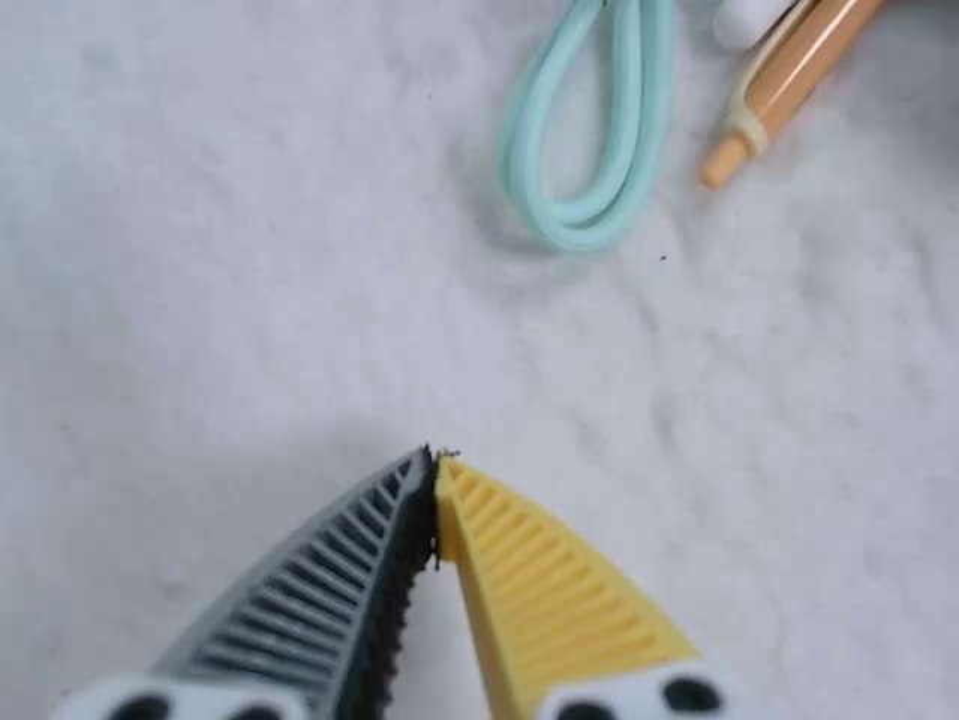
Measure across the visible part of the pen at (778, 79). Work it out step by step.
True size ≈ 1.5 cm
Edges: (754, 60), (805, 101)
Size in pixels = sqrt((805 - 754)^2 + (101 - 60)^2) = 65 px
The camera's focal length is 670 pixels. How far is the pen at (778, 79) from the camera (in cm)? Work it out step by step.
Distance from the camera = focal length * true size / size in pixels = 670 * 1.5 / 65 = 15.5 cm
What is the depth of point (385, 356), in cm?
16.9
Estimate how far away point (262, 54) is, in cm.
17.7
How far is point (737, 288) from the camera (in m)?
0.166
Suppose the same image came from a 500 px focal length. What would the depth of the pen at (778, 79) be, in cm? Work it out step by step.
Distance from the camera = focal length * true size / size in pixels = 500 * 1.5 / 65 = 11.5 cm
